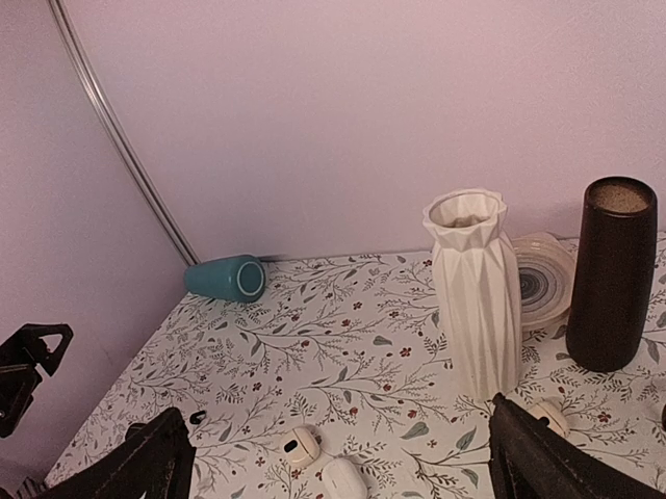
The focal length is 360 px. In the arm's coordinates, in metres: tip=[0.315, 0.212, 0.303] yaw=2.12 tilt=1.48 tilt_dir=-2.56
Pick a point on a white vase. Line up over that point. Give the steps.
White vase: pixel (475, 265)
Where the gripper would land: below the image
Offset right in the image ~ 0.081 m
Offset up in the image ~ 0.163 m
Image right, in the arm's axes = (cos(yaw), sin(yaw)) = (cos(2.12), sin(2.12)) = (-0.522, 0.853)
Image up, in the arm's axes = (-sin(yaw), cos(yaw)) = (-0.853, -0.522)
Move = offset right * image right + offset up * image up = 0.081 * (-0.522, 0.853) + 0.163 * (-0.853, -0.522) = (-0.181, -0.016) m
Goal = tip + move = (0.315, 0.212) + (-0.181, -0.016) = (0.134, 0.196) m
Distance to move = sqrt((-0.181)**2 + (-0.016)**2) = 0.182 m
Lined up before the move (within 0.02 m)? 0.182 >= 0.02, so no
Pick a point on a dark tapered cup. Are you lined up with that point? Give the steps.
Dark tapered cup: pixel (618, 231)
Where the gripper would land: below the image
Offset right in the image ~ 0.215 m
Offset up in the image ~ 0.150 m
Image right, in the arm's axes = (cos(yaw), sin(yaw)) = (cos(2.12), sin(2.12)) = (-0.522, 0.853)
Image up, in the arm's axes = (-sin(yaw), cos(yaw)) = (-0.853, -0.522)
Move = offset right * image right + offset up * image up = 0.215 * (-0.522, 0.853) + 0.150 * (-0.853, -0.522) = (-0.240, 0.105) m
Goal = tip + move = (0.315, 0.212) + (-0.240, 0.105) = (0.075, 0.317) m
Distance to move = sqrt((-0.240)**2 + 0.105**2) = 0.262 m
Lined up (within 0.02 m)? 0.262 >= 0.02, so no
